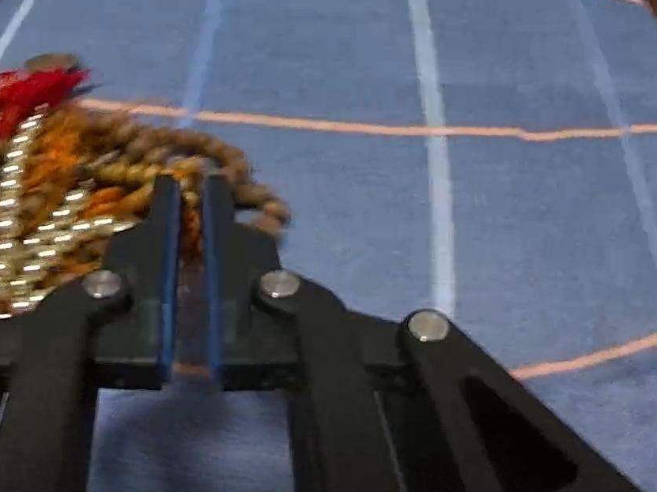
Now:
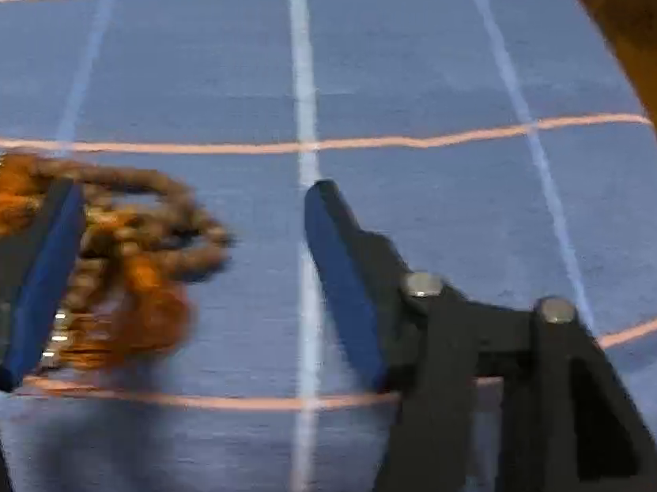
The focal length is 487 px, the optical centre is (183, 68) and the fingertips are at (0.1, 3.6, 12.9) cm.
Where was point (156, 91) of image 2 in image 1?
[283, 65]
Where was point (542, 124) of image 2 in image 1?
[634, 129]
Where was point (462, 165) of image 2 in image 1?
[569, 159]
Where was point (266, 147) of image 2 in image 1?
[396, 128]
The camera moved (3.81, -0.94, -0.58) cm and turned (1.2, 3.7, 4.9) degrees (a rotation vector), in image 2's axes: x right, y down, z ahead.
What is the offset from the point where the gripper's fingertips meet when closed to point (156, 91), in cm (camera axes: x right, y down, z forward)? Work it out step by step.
In image 1: (283, 65)
Lens distortion: small
Without the rotation = (283, 65) rotated by (-1.2, -3.7, -4.9) degrees = (250, 68)
Parallax in x = 250 − 156 = 94 px
Pixels from centre = 250 − 183 = 67 px
Depth = (focal length × move right − pixels from centre × move ahead) / parallax = (487 × 3.81 − 67 × (-0.58)) / 94 = (1855.47 − (-38.86)) / 94 = 1894.33 / 94 = 20.2 cm
Right of the camera = (x − centre x) × depth / focal length = (156 − 183) × 20.2 / 487 = -1.1 cm
Down from the camera = (y − centre y) × depth / focal length = (91 − 68) × 20.2 / 487 = 1.0 cm
Offset = (right, down, depth) − fingertips = (-1.1, 1.0, 20.2) − (0.1, 3.6, 12.9) = (-1.2, -2.6, 7.3) cm
Would the fingertips close on that exact spot? no
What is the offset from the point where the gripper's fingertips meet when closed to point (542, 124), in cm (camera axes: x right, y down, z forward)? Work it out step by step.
In image 1: (634, 129)
Lens distortion: too large to triangulate
Estimated depth ≈ 15.5 cm
Right of the camera ≈ 14.4 cm
Down from the camera ≈ 2.3 cm
Offset = (right, down, depth) − fingertips = (14.4, 2.3, 15.5) − (0.1, 3.6, 12.9) = (14.3, -1.3, 2.6) cm
Would the fingertips close on that exact spot? no
